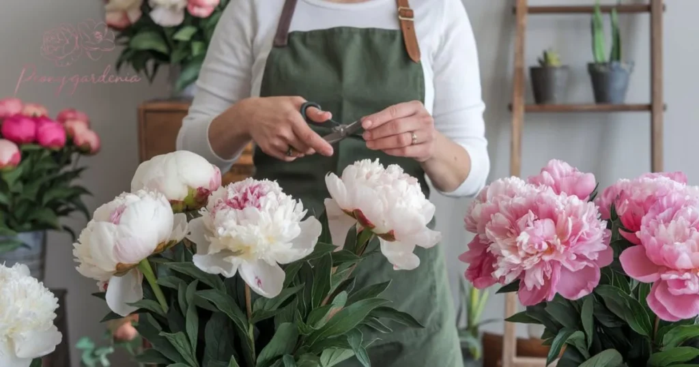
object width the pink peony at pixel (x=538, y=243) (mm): 154
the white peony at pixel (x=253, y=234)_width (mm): 129
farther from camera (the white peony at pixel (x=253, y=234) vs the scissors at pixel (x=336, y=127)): scissors
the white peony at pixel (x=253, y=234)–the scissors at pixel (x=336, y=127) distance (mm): 497
